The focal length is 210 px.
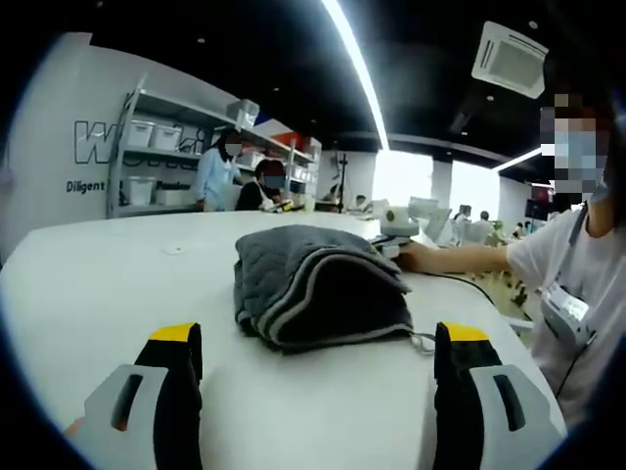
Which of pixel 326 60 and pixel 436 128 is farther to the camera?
pixel 436 128

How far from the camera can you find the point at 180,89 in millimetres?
1881

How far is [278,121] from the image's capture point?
4.396 meters

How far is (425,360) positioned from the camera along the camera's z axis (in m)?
0.142

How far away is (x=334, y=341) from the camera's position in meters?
0.166

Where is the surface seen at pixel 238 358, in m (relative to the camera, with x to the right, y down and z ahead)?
(-0.061, 0.095, 0.131)

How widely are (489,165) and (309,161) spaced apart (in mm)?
5328

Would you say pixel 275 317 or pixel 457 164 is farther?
pixel 457 164

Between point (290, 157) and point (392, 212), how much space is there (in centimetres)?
374.6

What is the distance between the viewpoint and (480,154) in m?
4.010

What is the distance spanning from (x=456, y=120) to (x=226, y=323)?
4786 millimetres

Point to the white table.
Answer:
(98,284)

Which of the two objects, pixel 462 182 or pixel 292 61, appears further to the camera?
pixel 462 182

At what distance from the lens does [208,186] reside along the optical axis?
1766mm

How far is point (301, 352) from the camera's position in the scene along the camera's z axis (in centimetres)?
15.4

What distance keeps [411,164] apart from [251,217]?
5830 millimetres

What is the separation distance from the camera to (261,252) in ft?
0.638

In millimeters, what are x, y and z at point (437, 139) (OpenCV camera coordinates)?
(3153, -2505, 4344)

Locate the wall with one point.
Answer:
[103,143]
